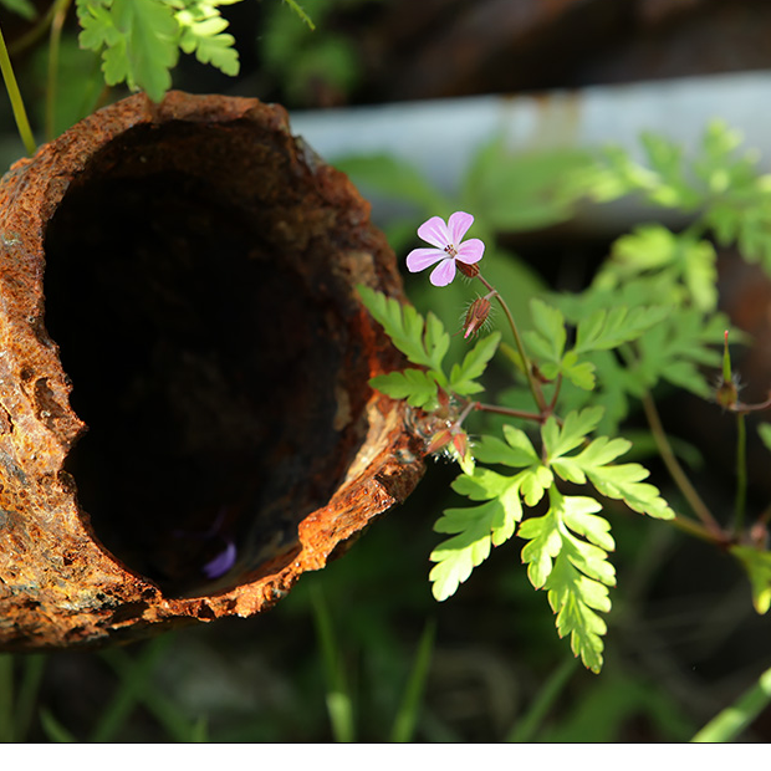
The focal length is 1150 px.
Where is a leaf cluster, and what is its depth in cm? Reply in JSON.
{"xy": [552, 531], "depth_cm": 18.8}
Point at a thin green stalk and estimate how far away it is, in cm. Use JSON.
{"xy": [8, 73], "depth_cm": 20.9}
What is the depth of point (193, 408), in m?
0.25
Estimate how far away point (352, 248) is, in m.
0.20
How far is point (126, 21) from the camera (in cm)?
18.5
